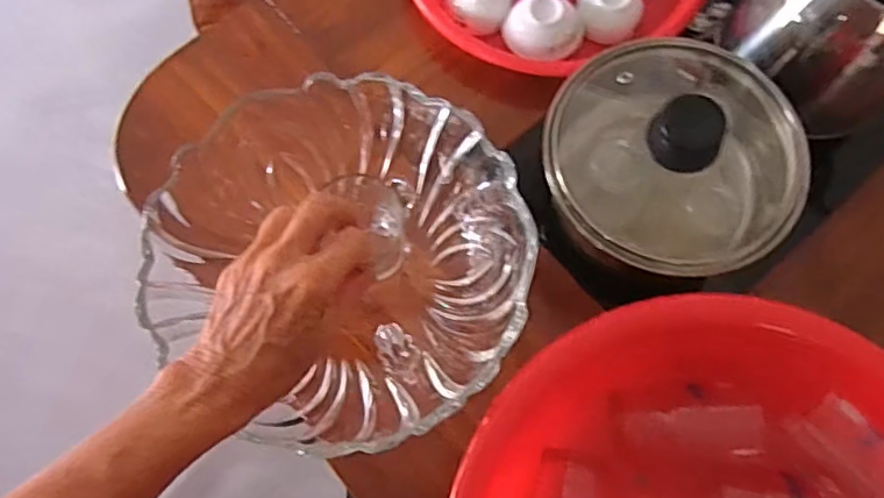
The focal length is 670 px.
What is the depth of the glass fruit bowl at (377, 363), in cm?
44.4
